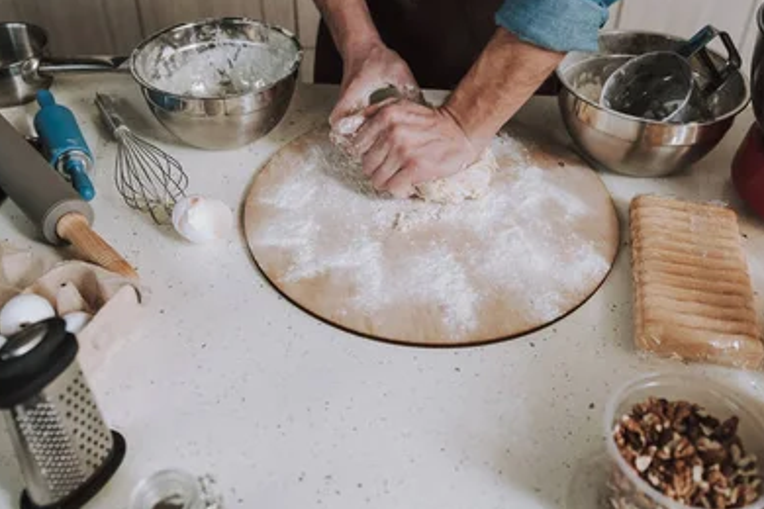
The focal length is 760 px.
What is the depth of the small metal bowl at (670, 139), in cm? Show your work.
Endpoints: (558, 102), (749, 102)
Real size ≈ 24.7 cm
Size in the image = 749 − 558 = 191 px
Depth = focal length × real size / size in the image = 760 × 24.7 / 191 = 98.3 cm
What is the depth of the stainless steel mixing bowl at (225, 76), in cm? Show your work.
Endpoints: (127, 64), (301, 64)
Real size ≈ 25.6 cm
Size in the image = 301 − 127 = 174 px
Depth = focal length × real size / size in the image = 760 × 25.6 / 174 = 111.8 cm
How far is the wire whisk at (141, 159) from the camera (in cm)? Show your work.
Endpoints: (94, 99), (187, 188)
Real size ≈ 17.2 cm
Size in the image = √((187 − 94)² + (188 − 99)²) = 129 px
Depth = focal length × real size / size in the image = 760 × 17.2 / 129 = 101.3 cm
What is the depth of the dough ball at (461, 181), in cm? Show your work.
Endpoints: (416, 197), (494, 154)
Real size ≈ 11.2 cm
Size in the image = √((494 − 416)² + (197 − 154)²) = 89 px
Depth = focal length × real size / size in the image = 760 × 11.2 / 89 = 95.6 cm
